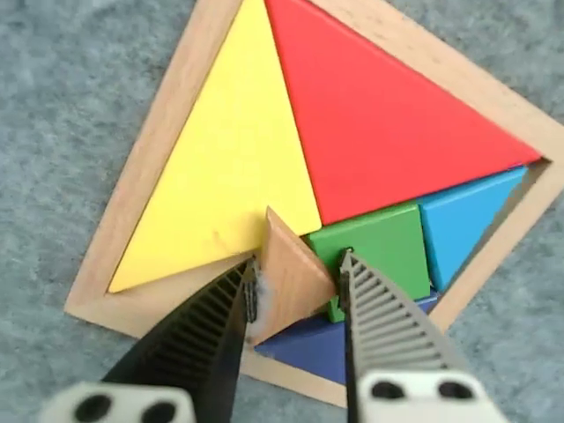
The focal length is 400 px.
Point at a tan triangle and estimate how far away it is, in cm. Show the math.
Pixel: (286, 259)
Edge pixels: (262, 277), (334, 289)
Apparent size = sqrt((334 - 262)**2 + (289 - 277)**2) = 73 px
Physical size ~ 2.2 cm
Depth = focal length * physical size / apparent size = 400 * 2.2 / 73 = 12.1 cm
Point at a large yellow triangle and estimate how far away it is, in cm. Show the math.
Pixel: (233, 176)
Edge pixels: (177, 141), (317, 207)
Apparent size = sqrt((317 - 177)**2 + (207 - 141)**2) = 155 px
Physical size ~ 4.4 cm
Depth = focal length * physical size / apparent size = 400 * 4.4 / 155 = 11.4 cm
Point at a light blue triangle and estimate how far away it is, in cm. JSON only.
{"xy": [463, 221], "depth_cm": 12.5}
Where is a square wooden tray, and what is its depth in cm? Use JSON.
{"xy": [159, 142], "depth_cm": 10.7}
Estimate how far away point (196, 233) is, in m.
0.12
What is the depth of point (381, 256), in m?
0.12
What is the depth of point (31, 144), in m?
0.11
